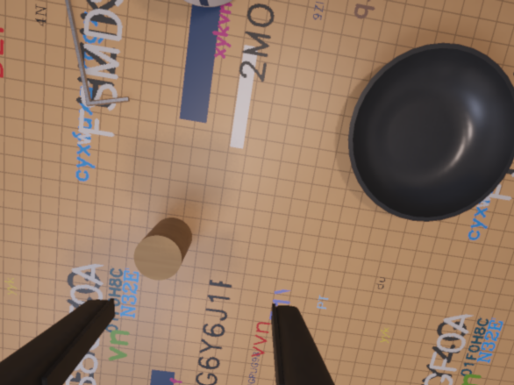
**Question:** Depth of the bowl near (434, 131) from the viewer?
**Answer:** About 25.1 cm.

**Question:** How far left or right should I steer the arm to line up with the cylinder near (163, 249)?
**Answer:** Left by 3.8 cm.

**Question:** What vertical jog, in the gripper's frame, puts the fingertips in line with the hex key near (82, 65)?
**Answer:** Up by 9.1 cm.

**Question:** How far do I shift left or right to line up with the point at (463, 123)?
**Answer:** Right by 16.0 cm.

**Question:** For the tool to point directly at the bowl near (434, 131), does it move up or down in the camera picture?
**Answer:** Up.

